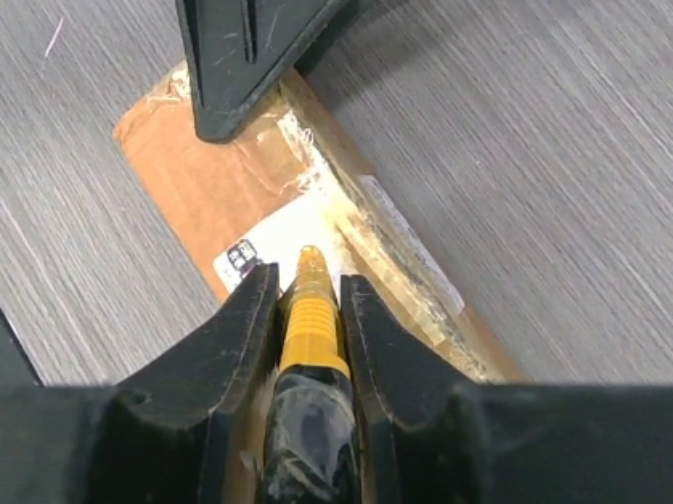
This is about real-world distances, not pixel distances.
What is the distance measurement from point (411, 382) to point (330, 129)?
201mm

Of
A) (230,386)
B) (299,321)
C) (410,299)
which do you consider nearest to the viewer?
(230,386)

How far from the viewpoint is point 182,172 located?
0.257 m

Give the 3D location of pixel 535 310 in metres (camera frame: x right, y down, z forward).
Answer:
(0.099, 0.029, 0.317)

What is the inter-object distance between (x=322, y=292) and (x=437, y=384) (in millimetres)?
47

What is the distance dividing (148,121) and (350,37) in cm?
12.8

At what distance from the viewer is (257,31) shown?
8.53 inches

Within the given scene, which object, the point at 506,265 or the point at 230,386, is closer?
the point at 230,386

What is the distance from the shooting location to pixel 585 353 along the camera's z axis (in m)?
0.314

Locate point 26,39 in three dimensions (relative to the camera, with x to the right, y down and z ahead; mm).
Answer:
(-174, -120, 340)

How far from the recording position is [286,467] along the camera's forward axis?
0.081 metres

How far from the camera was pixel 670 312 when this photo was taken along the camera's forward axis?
1.028ft

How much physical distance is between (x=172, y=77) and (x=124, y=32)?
104 millimetres

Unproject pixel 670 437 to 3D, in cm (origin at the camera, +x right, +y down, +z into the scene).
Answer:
(1.7, 0.9, 3.3)

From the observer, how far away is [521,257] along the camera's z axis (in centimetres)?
31.9

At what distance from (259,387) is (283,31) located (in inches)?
6.24

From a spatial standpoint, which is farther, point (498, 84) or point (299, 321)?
point (498, 84)

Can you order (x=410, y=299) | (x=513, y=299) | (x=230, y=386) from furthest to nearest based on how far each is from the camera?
(x=513, y=299) → (x=410, y=299) → (x=230, y=386)

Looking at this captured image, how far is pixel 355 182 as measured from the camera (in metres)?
0.252

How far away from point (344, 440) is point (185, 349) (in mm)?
27

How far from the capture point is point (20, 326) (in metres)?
0.329

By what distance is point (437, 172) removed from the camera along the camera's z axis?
32.4 cm
